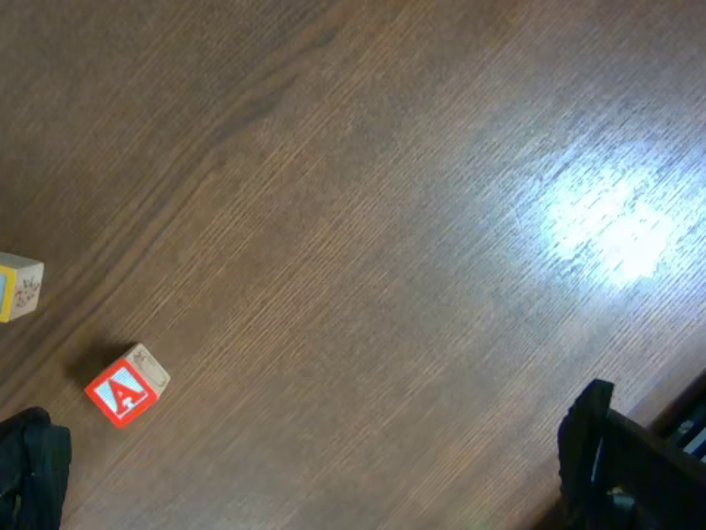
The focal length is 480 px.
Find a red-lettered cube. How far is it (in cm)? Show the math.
Pixel: (128, 384)
Endpoints: (101, 410), (157, 363)
Span in the image = sqrt((157 - 101)**2 + (410 - 363)**2) = 73 px
Actual span ~ 3.9 cm
Depth = focal length * actual span / span in the image = 480 * 3.9 / 73 = 25.6 cm
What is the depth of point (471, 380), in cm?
29.9
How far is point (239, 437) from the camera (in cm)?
29.9
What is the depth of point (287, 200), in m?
0.282
